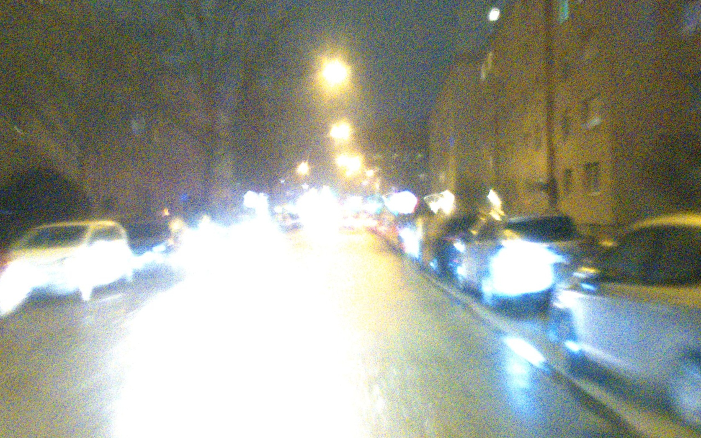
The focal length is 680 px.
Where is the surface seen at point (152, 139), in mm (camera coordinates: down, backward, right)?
(-2844, -25484, -7431)

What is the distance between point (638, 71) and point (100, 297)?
22372mm

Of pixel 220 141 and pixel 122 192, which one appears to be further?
pixel 122 192

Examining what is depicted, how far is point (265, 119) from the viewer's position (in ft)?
169

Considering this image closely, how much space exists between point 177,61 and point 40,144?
754 inches

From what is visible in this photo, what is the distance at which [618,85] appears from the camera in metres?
26.8

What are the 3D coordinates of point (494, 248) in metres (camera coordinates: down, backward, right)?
(0.46, -11.12, 2.38)

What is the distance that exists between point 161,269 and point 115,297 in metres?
5.28

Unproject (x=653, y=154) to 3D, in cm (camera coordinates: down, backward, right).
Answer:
(-244, -2677, 1207)

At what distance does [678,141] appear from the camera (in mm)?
26469

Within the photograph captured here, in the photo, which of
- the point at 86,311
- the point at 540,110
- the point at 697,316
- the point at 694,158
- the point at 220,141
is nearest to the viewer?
the point at 697,316

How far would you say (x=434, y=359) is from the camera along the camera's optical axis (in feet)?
24.3

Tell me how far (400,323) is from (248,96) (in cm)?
4232

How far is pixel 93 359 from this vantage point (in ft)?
23.2

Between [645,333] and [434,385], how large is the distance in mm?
2089

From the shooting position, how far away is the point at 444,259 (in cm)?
1597

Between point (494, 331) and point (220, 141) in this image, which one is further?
point (220, 141)

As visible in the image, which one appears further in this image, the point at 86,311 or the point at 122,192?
the point at 122,192

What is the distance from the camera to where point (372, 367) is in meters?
6.98

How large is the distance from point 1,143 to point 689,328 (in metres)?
38.3

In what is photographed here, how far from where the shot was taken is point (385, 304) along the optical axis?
11834 mm

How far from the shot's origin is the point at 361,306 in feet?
38.2

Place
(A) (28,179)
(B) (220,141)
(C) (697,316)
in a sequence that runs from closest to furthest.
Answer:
(C) (697,316) < (A) (28,179) < (B) (220,141)
